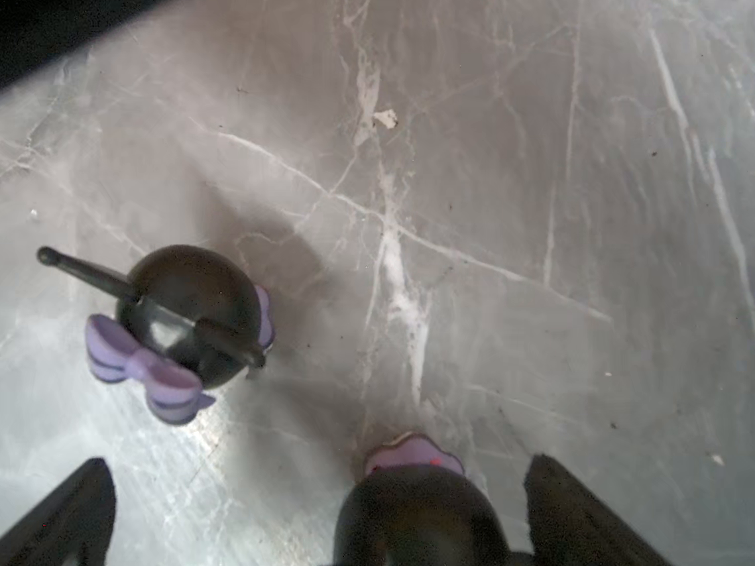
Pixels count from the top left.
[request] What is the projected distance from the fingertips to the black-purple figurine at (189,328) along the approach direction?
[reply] ~1.8 cm
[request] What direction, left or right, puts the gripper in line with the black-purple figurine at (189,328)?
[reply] left
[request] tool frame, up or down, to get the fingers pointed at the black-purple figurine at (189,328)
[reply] up
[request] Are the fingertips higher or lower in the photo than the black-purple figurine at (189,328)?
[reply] lower
